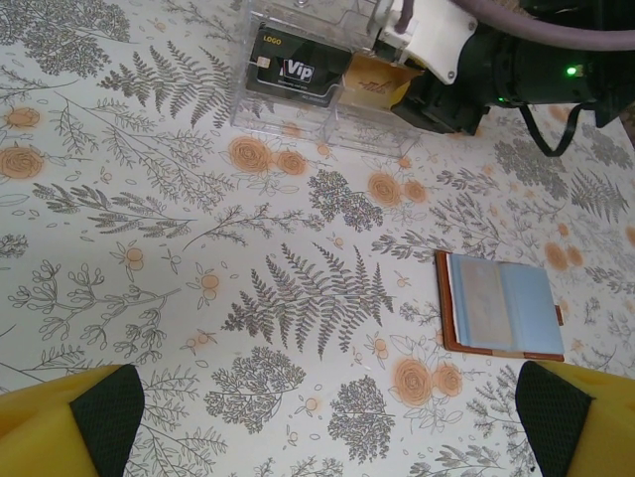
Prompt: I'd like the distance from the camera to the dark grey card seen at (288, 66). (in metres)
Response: 0.350 m.

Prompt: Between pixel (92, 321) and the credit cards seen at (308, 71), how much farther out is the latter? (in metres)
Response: 0.102 m.

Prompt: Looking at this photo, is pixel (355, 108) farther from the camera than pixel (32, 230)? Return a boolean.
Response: True

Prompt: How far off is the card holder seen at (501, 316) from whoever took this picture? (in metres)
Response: 0.396 m.

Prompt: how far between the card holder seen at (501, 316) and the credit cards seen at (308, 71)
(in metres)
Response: 0.310 m.

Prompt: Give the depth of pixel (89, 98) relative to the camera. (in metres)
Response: 0.316 m.

